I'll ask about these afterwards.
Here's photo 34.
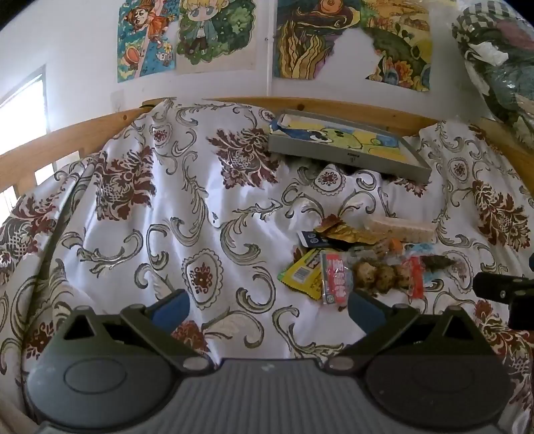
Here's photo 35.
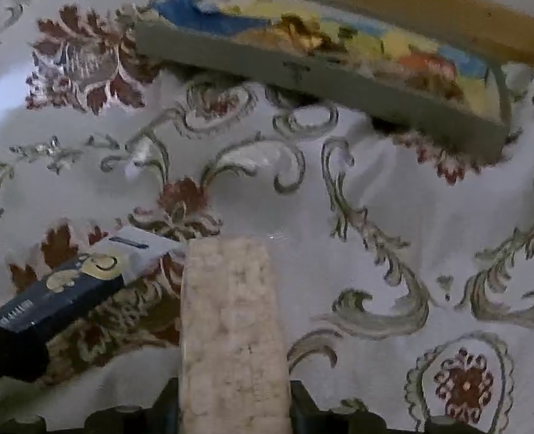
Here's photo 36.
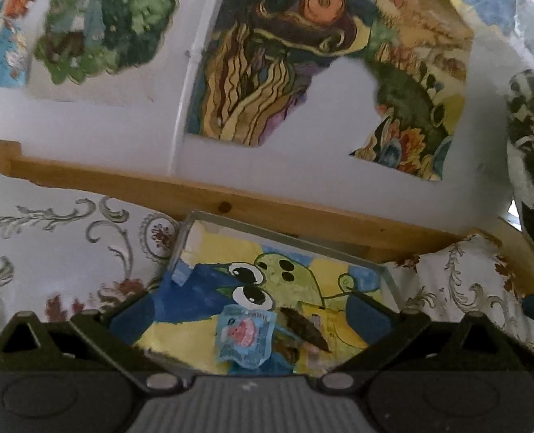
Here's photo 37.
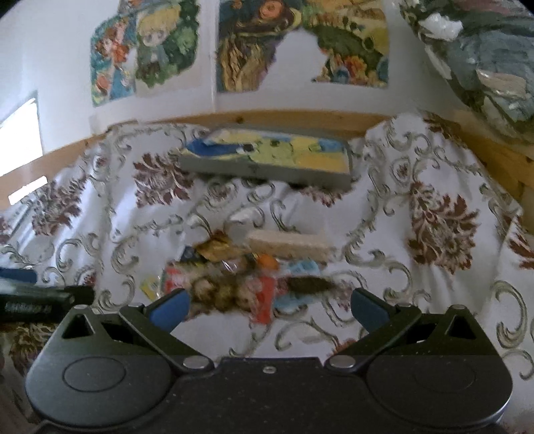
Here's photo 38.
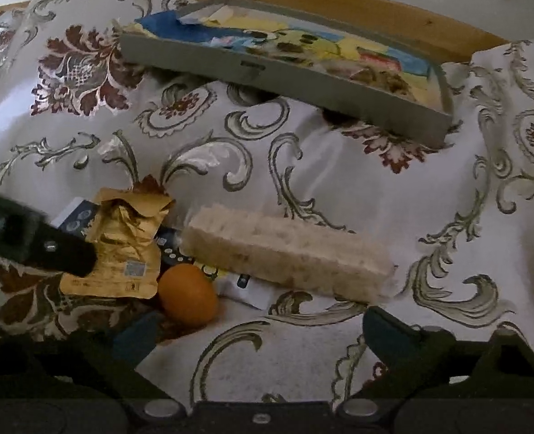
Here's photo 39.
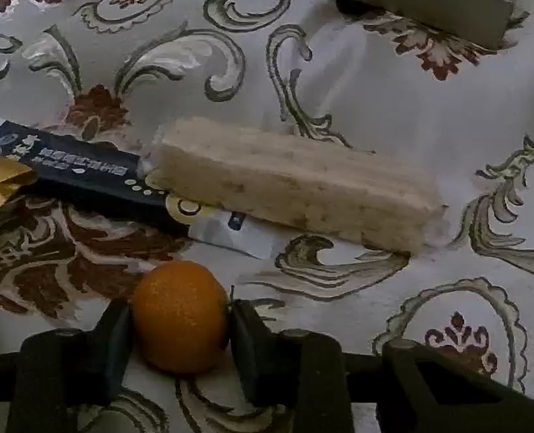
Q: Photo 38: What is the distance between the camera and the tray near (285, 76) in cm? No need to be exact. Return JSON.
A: {"result_cm": 28}
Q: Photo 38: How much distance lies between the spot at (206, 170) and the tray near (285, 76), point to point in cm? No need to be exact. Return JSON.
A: {"result_cm": 12}
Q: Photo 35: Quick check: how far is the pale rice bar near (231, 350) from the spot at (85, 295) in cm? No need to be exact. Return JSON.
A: {"result_cm": 9}
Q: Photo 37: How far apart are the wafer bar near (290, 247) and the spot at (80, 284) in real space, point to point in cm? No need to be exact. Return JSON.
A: {"result_cm": 34}
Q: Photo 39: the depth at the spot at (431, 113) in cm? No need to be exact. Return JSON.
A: {"result_cm": 26}
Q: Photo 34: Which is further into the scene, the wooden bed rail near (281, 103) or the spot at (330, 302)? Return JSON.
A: {"result": "wooden bed rail near (281, 103)"}
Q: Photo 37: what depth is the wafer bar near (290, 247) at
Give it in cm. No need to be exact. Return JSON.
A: {"result_cm": 37}
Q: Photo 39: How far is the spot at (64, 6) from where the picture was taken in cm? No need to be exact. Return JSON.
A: {"result_cm": 33}
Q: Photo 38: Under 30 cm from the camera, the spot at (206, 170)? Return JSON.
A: {"result": true}
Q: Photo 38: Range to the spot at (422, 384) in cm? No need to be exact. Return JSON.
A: {"result_cm": 6}
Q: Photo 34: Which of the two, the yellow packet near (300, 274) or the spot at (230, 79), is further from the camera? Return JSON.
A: {"result": "spot at (230, 79)"}
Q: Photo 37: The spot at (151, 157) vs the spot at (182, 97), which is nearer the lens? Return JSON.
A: {"result": "spot at (151, 157)"}
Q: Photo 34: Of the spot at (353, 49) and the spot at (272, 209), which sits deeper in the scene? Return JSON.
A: {"result": "spot at (353, 49)"}
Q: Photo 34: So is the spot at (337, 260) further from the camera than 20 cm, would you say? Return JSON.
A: {"result": true}
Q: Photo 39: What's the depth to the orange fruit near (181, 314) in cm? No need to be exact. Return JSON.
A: {"result_cm": 13}
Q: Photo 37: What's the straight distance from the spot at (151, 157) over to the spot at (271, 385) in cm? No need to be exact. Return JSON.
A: {"result_cm": 59}
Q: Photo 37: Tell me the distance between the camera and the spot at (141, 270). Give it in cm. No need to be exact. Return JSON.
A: {"result_cm": 35}
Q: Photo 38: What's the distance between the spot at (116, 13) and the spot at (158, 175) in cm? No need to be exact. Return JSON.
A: {"result_cm": 31}
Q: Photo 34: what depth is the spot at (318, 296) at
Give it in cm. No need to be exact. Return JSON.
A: {"result_cm": 28}
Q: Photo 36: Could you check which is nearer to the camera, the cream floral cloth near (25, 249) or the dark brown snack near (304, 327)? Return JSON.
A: {"result": "cream floral cloth"}
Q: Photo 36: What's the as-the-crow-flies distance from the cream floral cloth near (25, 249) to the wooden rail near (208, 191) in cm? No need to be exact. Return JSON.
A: {"result_cm": 27}
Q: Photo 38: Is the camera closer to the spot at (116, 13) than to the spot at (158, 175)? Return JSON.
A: {"result": false}
